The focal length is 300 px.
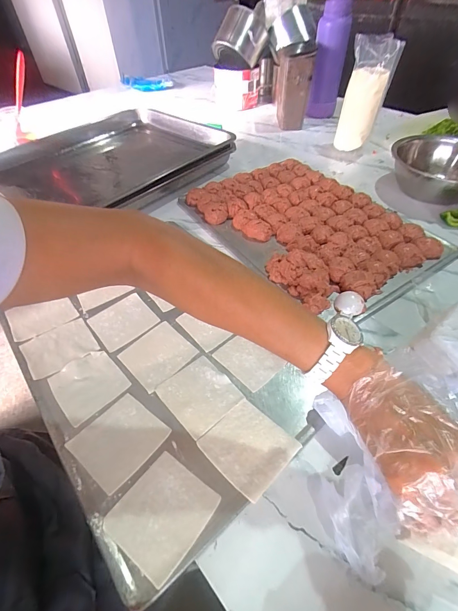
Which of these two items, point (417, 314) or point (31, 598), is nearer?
point (31, 598)

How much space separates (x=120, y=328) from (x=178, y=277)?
9.69 inches

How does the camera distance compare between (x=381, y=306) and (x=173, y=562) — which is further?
(x=381, y=306)

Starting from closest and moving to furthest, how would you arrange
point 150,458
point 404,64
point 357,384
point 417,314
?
point 357,384 < point 150,458 < point 417,314 < point 404,64

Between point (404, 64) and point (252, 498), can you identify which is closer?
point (252, 498)

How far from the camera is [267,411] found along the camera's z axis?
1.166ft

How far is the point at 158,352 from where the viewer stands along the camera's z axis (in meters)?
0.41

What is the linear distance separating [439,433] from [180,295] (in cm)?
21.7

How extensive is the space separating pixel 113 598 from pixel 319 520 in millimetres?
253

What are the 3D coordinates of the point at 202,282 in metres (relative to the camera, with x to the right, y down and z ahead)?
(-0.020, -0.018, 0.235)

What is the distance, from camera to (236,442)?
333 mm

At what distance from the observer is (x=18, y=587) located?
298mm

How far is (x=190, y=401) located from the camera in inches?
14.38

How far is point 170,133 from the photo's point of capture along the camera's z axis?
33.36 inches

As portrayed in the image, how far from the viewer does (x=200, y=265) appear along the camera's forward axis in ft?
0.77

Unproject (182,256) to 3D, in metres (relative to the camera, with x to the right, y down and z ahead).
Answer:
(-0.035, -0.037, 0.232)

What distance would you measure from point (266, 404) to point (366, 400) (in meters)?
0.14

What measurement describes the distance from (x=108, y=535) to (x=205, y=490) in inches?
3.65

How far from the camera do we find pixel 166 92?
1.27 metres

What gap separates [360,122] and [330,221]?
14.43 inches

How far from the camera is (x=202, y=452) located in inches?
12.84

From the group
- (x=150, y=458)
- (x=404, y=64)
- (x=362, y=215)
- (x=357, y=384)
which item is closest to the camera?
(x=357, y=384)

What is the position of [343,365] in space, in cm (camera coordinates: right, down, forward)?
(9.3, 4.9, 24.9)
